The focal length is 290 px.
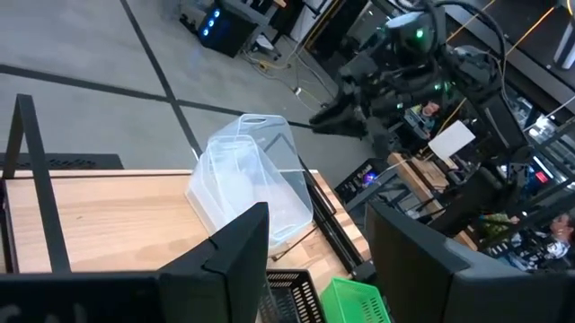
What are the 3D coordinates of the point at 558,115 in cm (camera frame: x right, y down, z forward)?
(313.1, -57.3, 336.2)

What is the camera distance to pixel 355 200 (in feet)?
7.754

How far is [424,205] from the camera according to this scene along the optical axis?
1.937 metres

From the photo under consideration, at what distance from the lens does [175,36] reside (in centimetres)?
299.4

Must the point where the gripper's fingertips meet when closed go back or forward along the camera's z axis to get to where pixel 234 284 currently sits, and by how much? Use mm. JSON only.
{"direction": "back", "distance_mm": 44}

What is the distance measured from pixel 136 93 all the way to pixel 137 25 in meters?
1.066

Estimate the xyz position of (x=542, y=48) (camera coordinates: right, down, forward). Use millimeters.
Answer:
(3001, -1377, 3430)

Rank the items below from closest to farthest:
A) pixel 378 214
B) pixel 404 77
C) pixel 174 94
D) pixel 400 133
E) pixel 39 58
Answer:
pixel 378 214 < pixel 404 77 < pixel 39 58 < pixel 174 94 < pixel 400 133

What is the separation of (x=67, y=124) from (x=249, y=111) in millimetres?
1644

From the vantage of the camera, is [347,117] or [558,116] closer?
[347,117]

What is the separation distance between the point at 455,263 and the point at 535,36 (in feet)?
15.548

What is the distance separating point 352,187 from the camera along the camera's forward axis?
2.862 m

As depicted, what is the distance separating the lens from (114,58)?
82.93 inches

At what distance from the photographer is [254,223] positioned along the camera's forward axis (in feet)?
0.277

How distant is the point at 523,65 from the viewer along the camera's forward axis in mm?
3536

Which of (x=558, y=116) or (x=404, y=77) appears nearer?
(x=404, y=77)

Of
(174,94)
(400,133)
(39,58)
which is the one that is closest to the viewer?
(39,58)

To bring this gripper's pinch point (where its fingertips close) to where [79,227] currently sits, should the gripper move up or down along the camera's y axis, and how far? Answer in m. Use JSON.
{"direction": "down", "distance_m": 0.062}

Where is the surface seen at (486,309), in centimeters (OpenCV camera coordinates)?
(3.3, 2.5, 4.8)

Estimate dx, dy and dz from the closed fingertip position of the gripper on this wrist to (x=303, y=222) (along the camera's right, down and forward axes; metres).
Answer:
(0.013, 0.088, 0.423)

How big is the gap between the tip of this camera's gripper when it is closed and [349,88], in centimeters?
37.2

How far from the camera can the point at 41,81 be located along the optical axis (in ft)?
5.151

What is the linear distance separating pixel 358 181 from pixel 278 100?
4.791ft

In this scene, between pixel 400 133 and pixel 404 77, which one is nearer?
pixel 404 77

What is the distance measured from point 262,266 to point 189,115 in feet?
7.609

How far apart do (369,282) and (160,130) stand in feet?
5.500

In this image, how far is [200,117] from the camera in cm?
232.2
